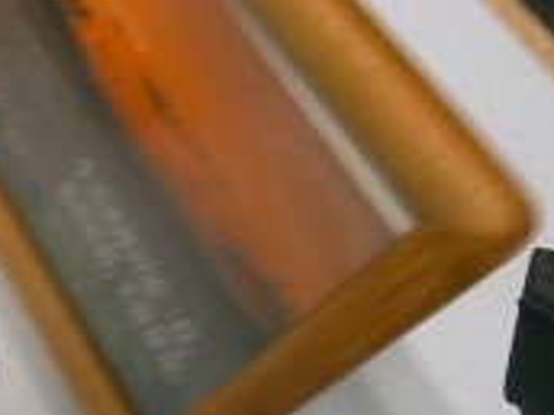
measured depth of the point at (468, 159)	12.6 cm
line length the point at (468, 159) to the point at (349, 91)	2.4 cm
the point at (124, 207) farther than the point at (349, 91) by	4.0 cm
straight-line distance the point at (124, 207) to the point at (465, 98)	21.0 cm
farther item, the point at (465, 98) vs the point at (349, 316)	the point at (465, 98)
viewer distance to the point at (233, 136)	15.1 cm
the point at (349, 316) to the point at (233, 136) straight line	4.5 cm
